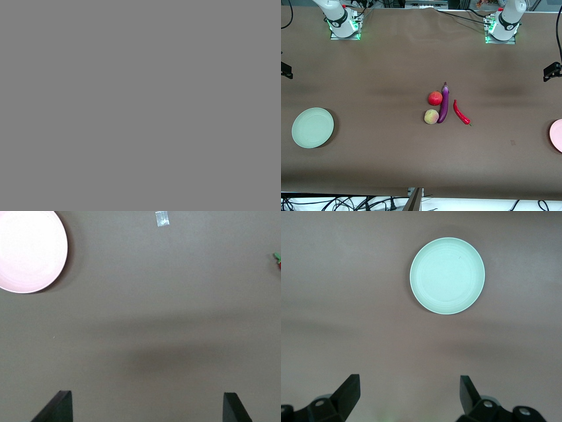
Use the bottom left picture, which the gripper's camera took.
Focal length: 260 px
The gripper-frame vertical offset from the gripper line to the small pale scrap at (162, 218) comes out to 19.8 cm up.
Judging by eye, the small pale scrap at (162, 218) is 52.5 cm from the camera.
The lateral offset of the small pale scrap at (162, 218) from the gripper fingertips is 0.5 cm to the right.
